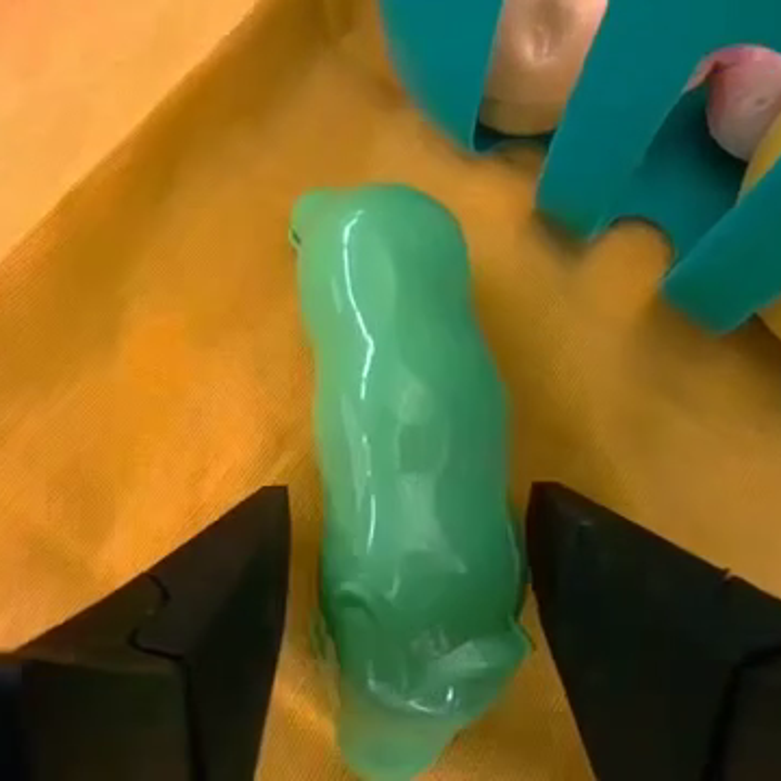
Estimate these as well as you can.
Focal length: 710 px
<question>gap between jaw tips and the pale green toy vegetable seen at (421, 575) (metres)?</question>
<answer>0.020 meters</answer>
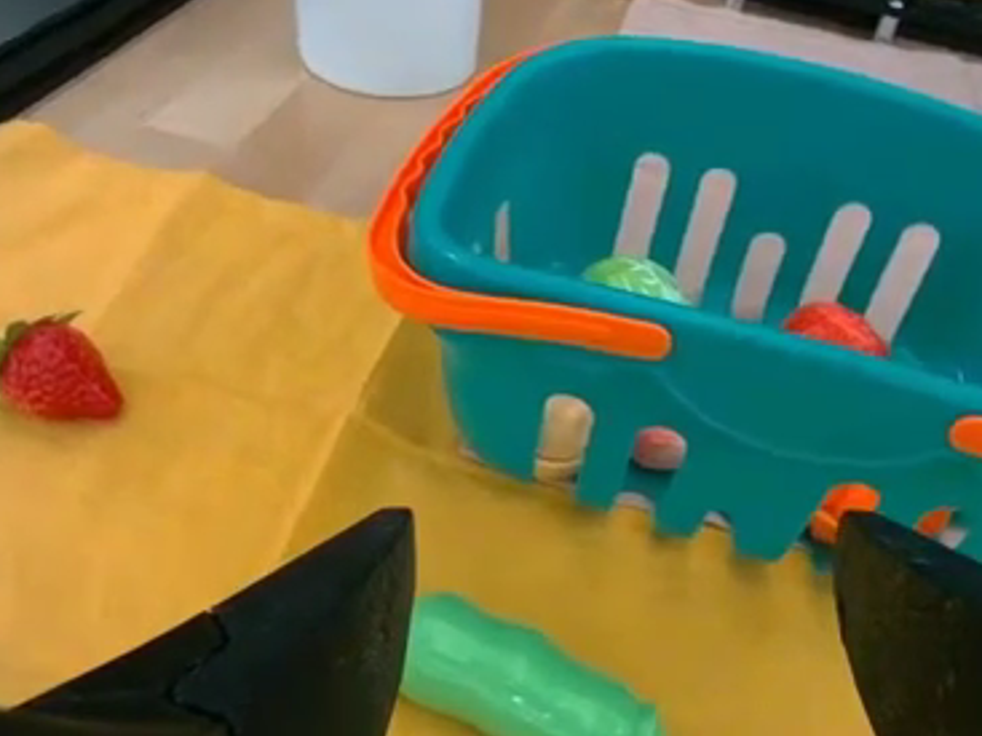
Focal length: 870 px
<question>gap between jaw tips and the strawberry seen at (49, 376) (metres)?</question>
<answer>0.226 meters</answer>
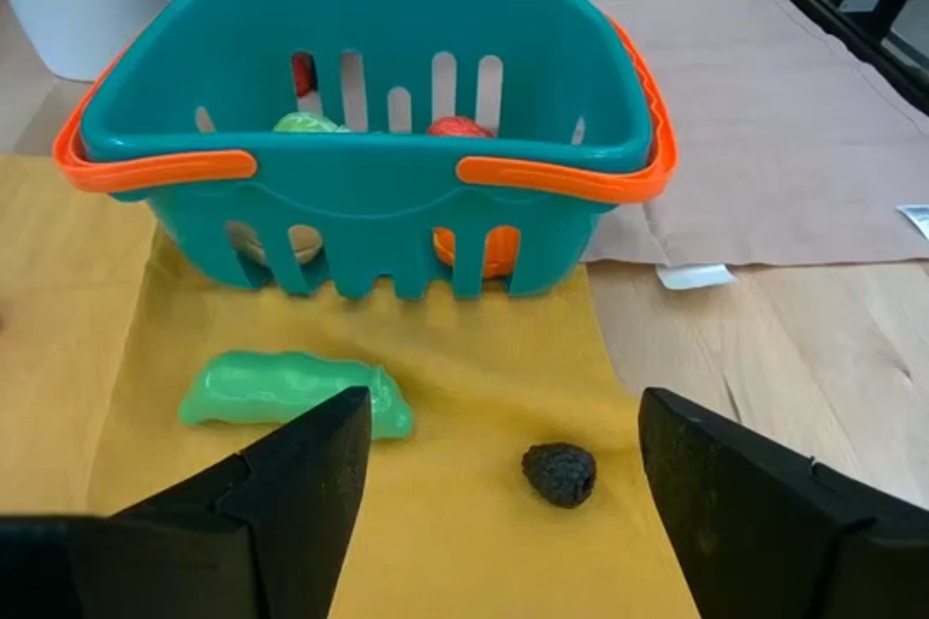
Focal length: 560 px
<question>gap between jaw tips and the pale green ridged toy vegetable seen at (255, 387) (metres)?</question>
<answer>0.136 meters</answer>
